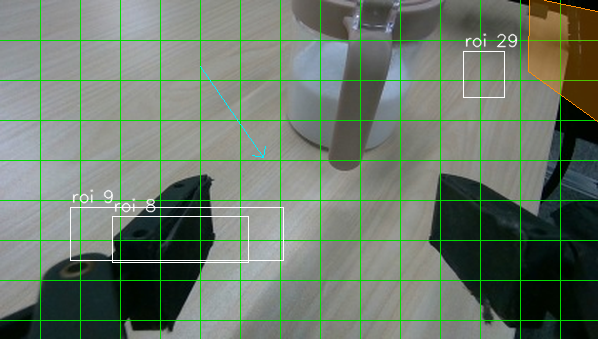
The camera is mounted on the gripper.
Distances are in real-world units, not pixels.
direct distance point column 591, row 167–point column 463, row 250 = 150.4 centimeters
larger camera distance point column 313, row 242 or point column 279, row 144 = Point column 279, row 144
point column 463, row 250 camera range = 8.2 centimeters
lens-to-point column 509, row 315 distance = 6.6 centimeters
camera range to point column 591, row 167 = 114.9 centimeters
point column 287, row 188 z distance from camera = 18.2 centimeters
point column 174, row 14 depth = 32.6 centimeters
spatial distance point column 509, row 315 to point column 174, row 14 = 37.2 centimeters
